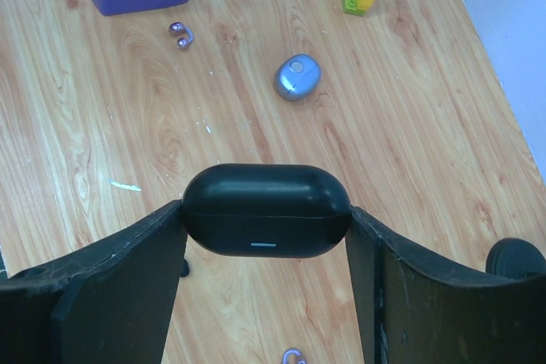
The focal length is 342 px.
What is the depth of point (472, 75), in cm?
54.6
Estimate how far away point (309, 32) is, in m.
0.459
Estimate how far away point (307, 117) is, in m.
0.428
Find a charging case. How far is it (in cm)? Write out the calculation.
Position in the image: (264, 211)
Edges: (181, 209), (350, 212)
Span in the image = sqrt((350 - 181)^2 + (212 - 209)^2) = 169 px
Real span ≈ 6.5 cm
Depth = focal length * real span / span in the image = 342 * 6.5 / 169 = 13.2 cm
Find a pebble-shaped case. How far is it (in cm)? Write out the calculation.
Position in the image: (298, 76)
Edges: (279, 95), (315, 59)
Span in the image = sqrt((315 - 279)^2 + (95 - 59)^2) = 51 px
Real span ≈ 6.3 cm
Depth = focal length * real span / span in the image = 342 * 6.3 / 51 = 42.2 cm
